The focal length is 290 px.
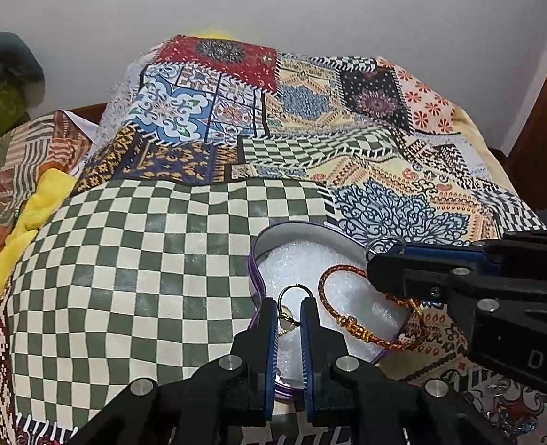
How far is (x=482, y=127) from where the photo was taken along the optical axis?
5.019ft

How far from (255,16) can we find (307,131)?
0.981 metres

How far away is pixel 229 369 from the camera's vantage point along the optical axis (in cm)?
7.5

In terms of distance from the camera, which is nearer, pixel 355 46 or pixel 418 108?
pixel 418 108

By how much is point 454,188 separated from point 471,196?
0.022m

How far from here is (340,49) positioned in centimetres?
116.7

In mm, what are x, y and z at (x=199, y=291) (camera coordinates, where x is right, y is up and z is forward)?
(-46, -42, 171)

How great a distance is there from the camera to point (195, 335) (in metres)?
0.153

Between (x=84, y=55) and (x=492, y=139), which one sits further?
(x=492, y=139)

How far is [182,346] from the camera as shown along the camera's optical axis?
0.146 m

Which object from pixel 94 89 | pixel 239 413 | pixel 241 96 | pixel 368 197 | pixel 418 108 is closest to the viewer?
pixel 239 413

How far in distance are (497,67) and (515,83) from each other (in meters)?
0.239

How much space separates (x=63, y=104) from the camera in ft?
3.623

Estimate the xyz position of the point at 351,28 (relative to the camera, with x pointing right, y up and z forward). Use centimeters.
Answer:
(34.3, 90.4, 108.4)

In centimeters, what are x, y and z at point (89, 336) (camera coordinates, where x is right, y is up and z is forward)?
(-10.4, -6.1, 12.8)

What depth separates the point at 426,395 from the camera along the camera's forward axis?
0.187 feet

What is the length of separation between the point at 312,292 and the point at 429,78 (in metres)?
1.631

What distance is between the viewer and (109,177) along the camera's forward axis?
245 mm

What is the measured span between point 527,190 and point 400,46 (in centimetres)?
126.7

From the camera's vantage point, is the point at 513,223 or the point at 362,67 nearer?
the point at 513,223

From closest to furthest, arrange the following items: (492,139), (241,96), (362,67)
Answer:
(241,96) → (362,67) → (492,139)

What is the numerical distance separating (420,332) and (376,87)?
1.968 feet

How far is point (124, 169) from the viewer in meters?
0.263
